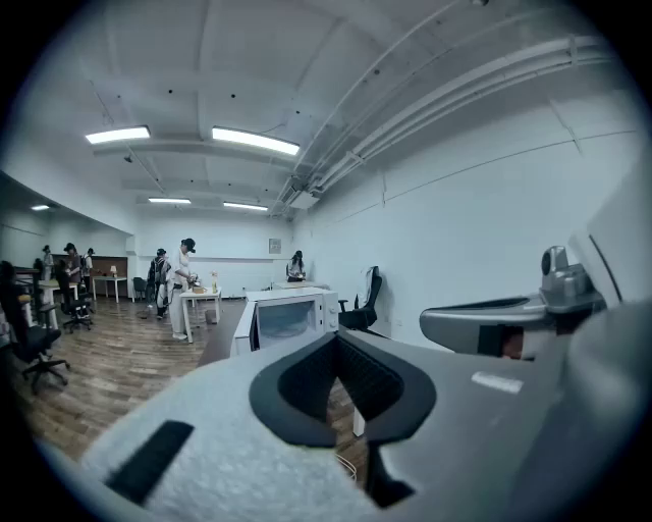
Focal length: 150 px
In camera coordinates, the spot at pixel (435, 228) has a depth of 5.5 ft.
The spot at pixel (443, 241) and the spot at pixel (240, 154) differ in depth, and the closer of them is the spot at pixel (443, 241).
The z-distance from the camera to the spot at pixel (265, 122) is 6.7 ft.
The spot at pixel (306, 260) has a depth from the camera of 15.4 ft.
The camera is separated from the spot at pixel (205, 164) by 8.9 ft.
The depth of the spot at pixel (291, 124) is 7.1 ft.
The distance of the spot at pixel (240, 154) from the spot at pixel (443, 241) is about 12.8 ft.
